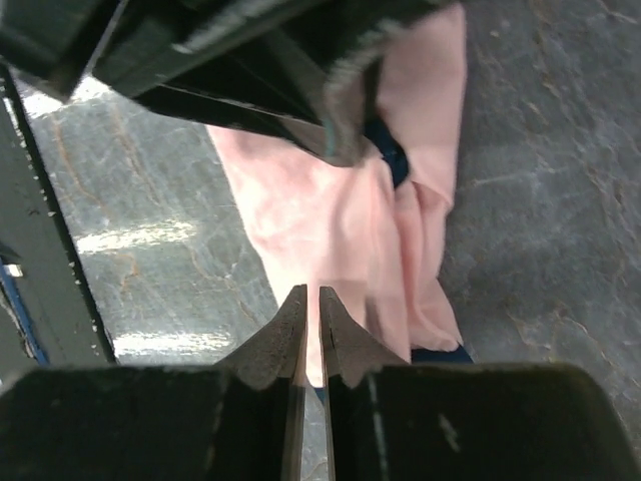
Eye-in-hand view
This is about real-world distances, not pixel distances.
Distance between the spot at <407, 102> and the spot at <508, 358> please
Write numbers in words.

Twelve centimetres.

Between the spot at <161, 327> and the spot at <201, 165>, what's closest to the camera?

The spot at <201, 165>.

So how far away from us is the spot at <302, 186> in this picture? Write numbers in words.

Sixteen centimetres.

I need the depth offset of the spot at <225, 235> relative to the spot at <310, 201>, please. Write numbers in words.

Four centimetres.

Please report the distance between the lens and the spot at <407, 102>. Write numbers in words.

Fourteen centimetres.

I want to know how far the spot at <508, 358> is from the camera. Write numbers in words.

Seventeen centimetres.

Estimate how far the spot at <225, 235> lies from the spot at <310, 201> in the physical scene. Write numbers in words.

Six centimetres.

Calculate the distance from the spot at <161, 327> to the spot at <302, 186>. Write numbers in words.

Fourteen centimetres.

